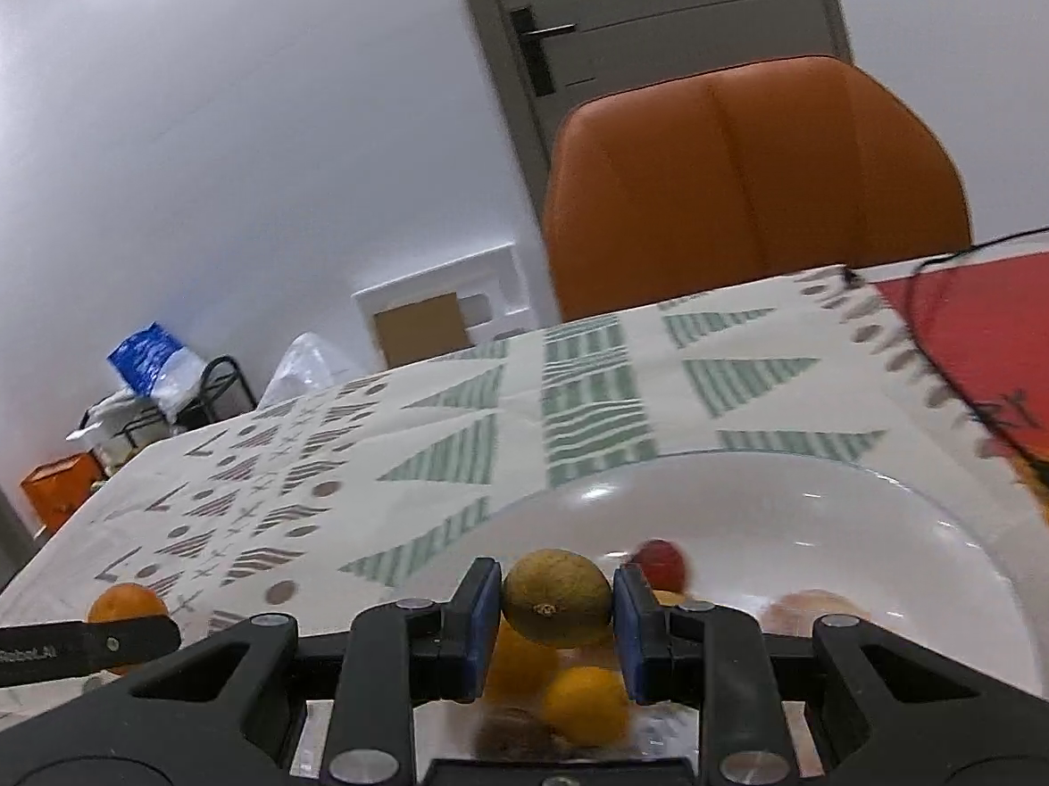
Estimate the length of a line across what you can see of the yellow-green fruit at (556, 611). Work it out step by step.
Actual size ≈ 1.9 cm
Edges: (556, 550), (556, 646)
Size in the image = 646 - 550 = 96 px
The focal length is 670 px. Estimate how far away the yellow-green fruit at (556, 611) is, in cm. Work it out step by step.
Depth = focal length · actual size / size in the image = 670 · 1.9 / 96 = 13.3 cm
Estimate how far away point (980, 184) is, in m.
0.996
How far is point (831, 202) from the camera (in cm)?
66.9
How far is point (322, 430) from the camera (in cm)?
45.9
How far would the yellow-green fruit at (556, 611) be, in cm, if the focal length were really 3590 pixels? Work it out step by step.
Depth = focal length · actual size / size in the image = 3590 · 1.9 / 96 = 71.1 cm
